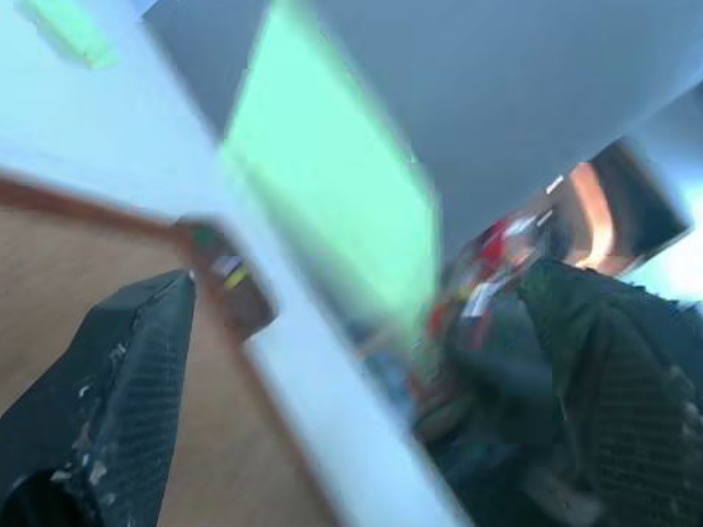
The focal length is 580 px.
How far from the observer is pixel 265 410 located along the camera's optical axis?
313 millimetres

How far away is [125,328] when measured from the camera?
0.073 meters

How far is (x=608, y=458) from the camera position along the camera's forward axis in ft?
0.263

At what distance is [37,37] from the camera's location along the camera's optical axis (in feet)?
1.221

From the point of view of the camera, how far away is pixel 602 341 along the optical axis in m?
0.081

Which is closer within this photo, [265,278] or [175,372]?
[175,372]

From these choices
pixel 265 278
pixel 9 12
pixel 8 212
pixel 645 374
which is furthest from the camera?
pixel 265 278

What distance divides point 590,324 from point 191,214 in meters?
0.396

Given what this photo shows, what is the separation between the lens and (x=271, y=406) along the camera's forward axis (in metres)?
0.322

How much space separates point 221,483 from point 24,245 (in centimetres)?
12.2

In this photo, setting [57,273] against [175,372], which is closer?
[175,372]

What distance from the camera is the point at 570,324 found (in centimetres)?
9.1

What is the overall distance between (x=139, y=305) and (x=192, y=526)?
0.152 metres

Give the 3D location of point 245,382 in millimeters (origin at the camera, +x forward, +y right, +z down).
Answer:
(310, -57, 64)

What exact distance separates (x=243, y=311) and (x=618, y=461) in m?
0.320

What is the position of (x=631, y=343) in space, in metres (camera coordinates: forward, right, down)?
(0.074, 0.035, 0.010)

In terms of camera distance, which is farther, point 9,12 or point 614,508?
point 9,12

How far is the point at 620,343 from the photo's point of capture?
0.077 m

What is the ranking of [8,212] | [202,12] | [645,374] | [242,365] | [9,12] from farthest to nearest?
[202,12]
[9,12]
[242,365]
[8,212]
[645,374]

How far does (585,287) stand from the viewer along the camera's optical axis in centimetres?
9.0

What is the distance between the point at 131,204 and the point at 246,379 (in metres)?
0.137

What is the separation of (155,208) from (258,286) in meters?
0.089

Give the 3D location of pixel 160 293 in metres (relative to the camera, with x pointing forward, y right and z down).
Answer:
(0.088, -0.030, 0.005)
